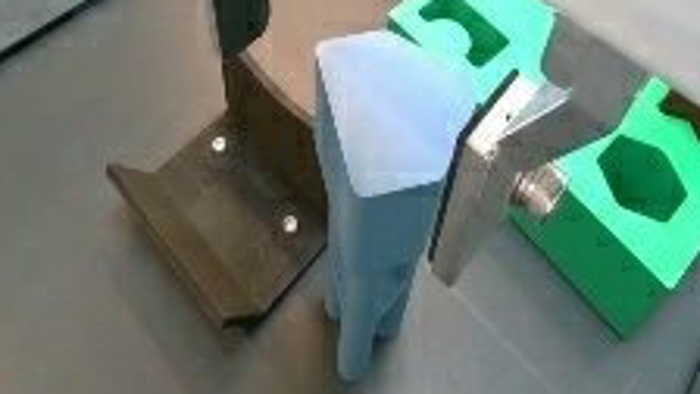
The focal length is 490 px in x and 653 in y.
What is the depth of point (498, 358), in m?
0.303
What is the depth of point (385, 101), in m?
0.187
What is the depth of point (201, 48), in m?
0.421
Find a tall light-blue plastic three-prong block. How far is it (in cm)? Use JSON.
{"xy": [392, 114], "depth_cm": 18.4}
